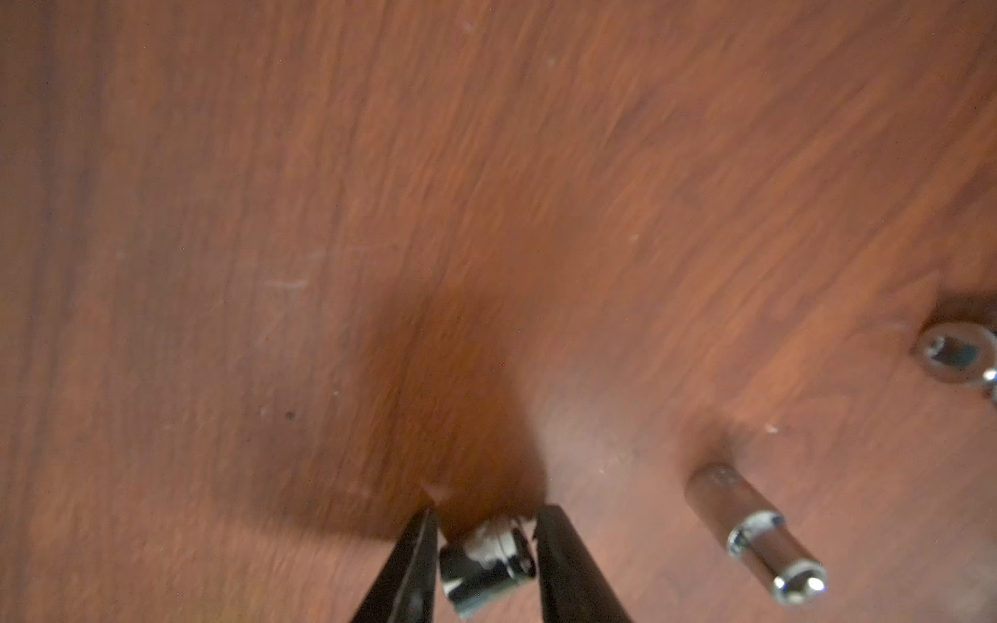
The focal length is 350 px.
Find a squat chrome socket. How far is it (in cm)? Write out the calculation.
Location: (739, 515)
Endpoints: (730, 555), (781, 514)
Size in pixels = sqrt((781 - 730)**2 + (555 - 514)**2) = 65 px
Real size ~ 1.7 cm
Depth = focal length * real size / size in pixels = 350 * 1.7 / 65 = 9.2 cm
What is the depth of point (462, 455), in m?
0.089
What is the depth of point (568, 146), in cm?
7.0
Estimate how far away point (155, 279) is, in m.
0.068
